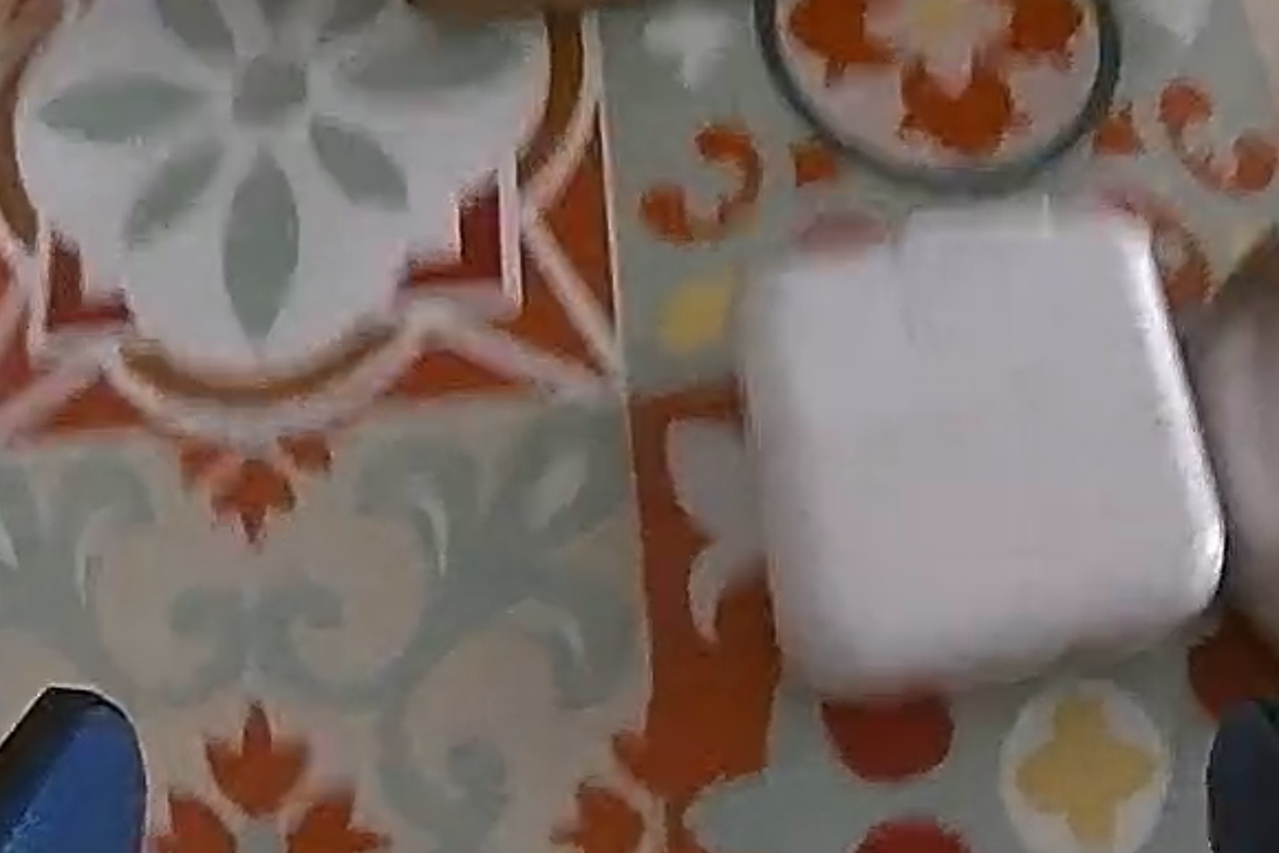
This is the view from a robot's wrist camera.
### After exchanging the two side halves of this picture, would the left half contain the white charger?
yes

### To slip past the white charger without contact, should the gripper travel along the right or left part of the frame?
left

